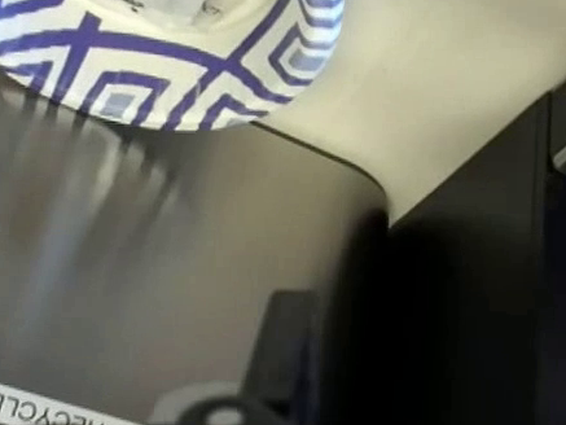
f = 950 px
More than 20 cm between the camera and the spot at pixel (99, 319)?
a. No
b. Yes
b
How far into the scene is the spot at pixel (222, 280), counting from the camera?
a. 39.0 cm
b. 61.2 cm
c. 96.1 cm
a
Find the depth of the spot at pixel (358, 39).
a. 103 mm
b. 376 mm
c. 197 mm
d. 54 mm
b
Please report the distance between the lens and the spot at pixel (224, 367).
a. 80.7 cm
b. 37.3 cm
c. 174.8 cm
b
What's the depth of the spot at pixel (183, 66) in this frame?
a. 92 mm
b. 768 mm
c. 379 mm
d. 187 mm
c
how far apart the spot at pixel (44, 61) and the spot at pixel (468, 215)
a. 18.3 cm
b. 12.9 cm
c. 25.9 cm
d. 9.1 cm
a
